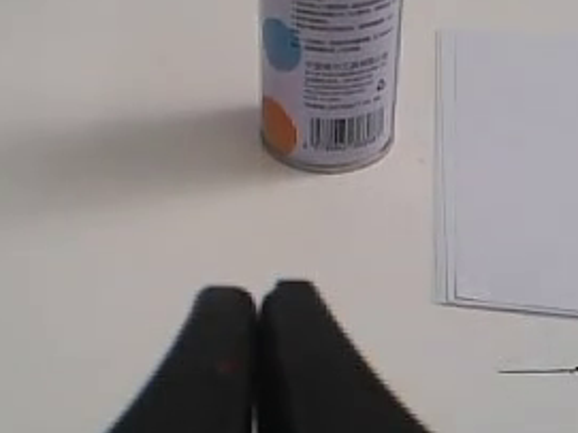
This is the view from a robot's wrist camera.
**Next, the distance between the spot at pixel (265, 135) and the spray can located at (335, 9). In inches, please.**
about 3.2 inches

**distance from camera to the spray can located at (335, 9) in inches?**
about 15.9 inches

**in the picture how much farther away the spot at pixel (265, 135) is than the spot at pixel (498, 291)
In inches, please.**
about 2.5 inches

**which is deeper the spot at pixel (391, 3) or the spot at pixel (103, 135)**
the spot at pixel (103, 135)

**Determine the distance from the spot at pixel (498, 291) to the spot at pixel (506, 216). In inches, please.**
about 1.8 inches

